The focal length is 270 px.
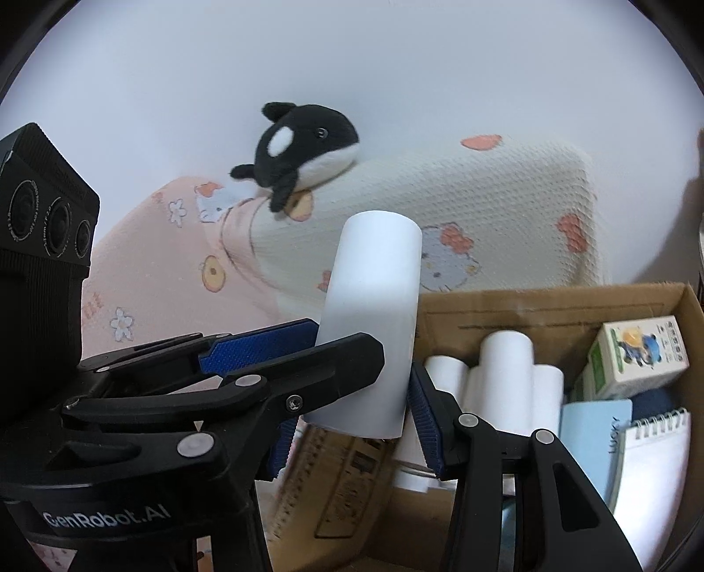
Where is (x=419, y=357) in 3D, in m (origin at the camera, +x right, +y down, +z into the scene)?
(0.062, 0.059, 0.249)

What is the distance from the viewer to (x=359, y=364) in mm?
88

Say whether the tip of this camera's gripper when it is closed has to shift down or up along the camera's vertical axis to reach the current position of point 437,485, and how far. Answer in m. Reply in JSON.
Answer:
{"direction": "down", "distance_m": 0.161}

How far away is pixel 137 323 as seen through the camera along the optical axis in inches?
14.72

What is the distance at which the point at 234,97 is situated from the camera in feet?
1.186

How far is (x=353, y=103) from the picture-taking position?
1.123 feet

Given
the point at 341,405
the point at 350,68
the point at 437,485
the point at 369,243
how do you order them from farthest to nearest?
the point at 350,68 > the point at 437,485 > the point at 369,243 > the point at 341,405

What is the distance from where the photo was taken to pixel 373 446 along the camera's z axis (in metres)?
0.202

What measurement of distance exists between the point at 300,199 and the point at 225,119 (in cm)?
26.5

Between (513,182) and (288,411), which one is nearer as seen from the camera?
(288,411)

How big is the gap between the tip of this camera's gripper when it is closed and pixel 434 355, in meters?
0.134

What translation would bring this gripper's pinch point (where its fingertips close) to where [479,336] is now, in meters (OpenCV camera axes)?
(0.102, -0.003, 0.075)

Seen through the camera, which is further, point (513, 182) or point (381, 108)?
point (381, 108)

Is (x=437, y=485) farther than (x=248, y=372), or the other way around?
(x=437, y=485)

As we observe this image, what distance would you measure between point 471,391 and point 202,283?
1.695ft

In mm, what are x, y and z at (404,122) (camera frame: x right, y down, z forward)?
(77, -265, 348)

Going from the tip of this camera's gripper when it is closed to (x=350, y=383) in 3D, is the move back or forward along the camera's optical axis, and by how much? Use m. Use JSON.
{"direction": "back", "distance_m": 0.043}

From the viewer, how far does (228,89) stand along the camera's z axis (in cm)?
35.0

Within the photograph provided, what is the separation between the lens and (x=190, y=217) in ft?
1.545

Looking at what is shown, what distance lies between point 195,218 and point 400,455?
54.4cm

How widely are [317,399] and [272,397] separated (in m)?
0.015

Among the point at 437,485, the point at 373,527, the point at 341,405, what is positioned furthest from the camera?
the point at 437,485

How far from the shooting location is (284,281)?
499mm

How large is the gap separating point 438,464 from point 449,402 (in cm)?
2.6

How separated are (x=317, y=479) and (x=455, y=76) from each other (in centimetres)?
47.9

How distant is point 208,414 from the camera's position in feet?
0.156

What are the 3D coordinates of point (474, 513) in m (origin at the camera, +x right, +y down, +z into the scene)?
(0.027, 0.048, 0.041)
